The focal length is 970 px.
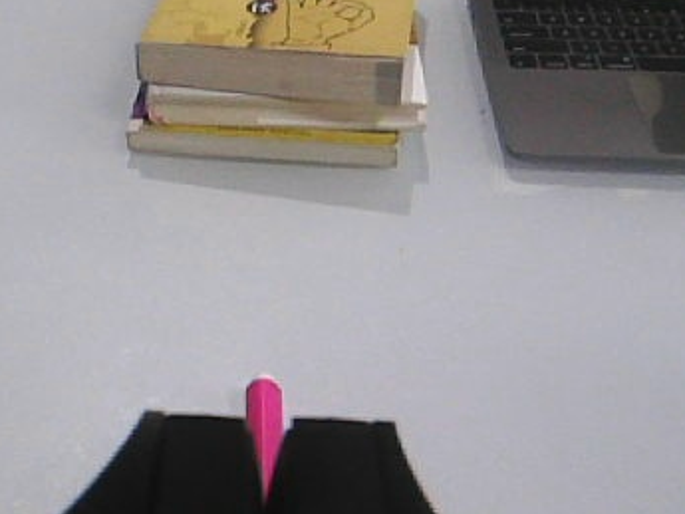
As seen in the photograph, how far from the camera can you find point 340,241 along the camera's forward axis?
1.662ft

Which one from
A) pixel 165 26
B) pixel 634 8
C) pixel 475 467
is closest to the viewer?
pixel 475 467

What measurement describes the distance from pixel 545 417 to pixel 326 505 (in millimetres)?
346

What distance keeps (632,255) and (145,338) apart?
0.252 meters

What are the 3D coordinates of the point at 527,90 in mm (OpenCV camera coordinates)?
(112, -102, 609)

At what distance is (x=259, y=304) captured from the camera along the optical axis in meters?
0.468

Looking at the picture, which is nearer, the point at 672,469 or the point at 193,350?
the point at 672,469

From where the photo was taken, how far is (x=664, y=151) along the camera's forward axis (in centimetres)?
56.9

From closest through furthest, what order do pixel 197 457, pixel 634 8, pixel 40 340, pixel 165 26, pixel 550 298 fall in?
1. pixel 197 457
2. pixel 40 340
3. pixel 550 298
4. pixel 165 26
5. pixel 634 8

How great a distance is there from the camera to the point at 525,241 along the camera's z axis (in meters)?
0.517

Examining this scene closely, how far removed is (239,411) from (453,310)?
0.395 ft

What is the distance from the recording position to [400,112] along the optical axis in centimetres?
54.7

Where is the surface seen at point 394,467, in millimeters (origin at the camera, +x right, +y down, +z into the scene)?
(6, 23, 107)

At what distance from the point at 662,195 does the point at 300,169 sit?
7.85 inches

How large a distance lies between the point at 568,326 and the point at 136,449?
0.388m

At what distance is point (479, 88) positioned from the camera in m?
0.627

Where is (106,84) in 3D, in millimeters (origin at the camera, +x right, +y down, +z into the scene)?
(-148, -108, 603)

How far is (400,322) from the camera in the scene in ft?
1.528

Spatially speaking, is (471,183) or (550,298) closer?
(550,298)

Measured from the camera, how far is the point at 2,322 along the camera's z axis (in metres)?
0.446

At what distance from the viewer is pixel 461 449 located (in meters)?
0.412

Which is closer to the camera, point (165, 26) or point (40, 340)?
point (40, 340)

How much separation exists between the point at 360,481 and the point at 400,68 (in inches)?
16.92
